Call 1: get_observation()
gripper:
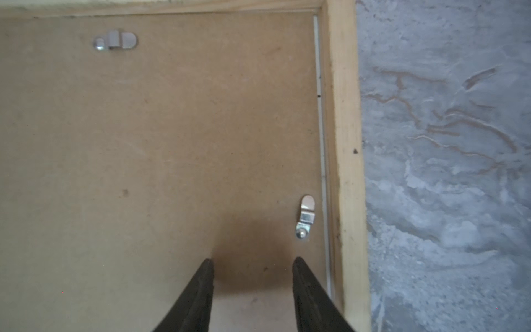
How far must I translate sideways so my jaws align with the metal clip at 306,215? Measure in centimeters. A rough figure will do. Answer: Right by 3 centimetres
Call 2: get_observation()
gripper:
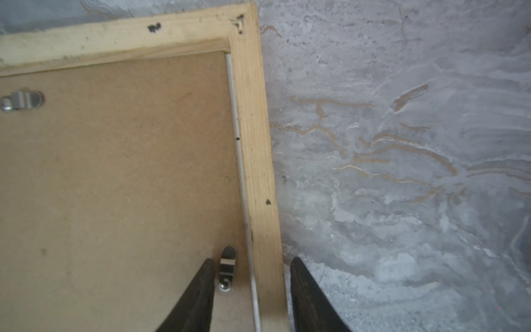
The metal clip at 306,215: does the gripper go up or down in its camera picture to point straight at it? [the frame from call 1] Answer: Up
